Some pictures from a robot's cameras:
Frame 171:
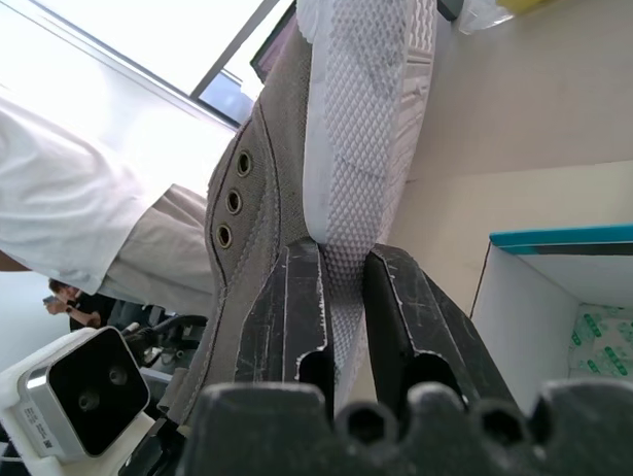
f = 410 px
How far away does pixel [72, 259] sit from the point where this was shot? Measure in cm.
82.4
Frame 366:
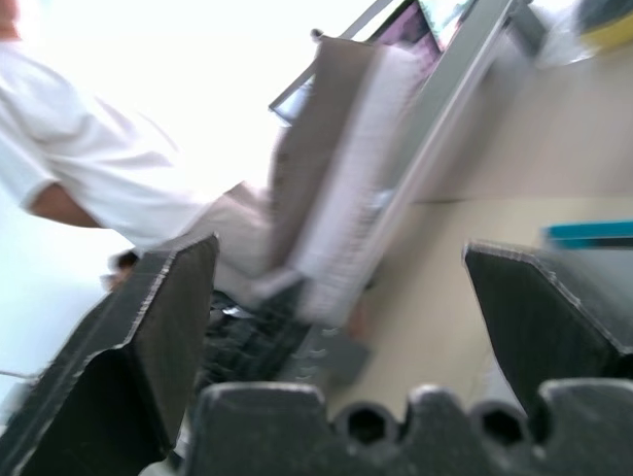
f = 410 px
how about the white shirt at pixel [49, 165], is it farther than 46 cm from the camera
yep
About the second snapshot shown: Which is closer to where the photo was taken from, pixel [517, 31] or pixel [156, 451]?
pixel [156, 451]
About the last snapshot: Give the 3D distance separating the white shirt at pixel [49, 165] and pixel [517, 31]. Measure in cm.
93.4
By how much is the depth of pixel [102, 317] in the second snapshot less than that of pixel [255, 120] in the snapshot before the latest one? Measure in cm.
6.3
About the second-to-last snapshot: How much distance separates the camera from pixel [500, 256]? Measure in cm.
20.3
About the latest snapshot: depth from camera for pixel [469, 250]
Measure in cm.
10.2
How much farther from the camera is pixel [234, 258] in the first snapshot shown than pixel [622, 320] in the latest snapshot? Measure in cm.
7.7
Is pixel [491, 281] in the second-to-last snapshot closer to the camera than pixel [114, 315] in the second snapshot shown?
nope
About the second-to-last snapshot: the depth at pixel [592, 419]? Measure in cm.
5.7
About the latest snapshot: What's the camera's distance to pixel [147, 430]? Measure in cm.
6.5
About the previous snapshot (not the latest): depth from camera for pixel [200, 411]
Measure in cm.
5.5
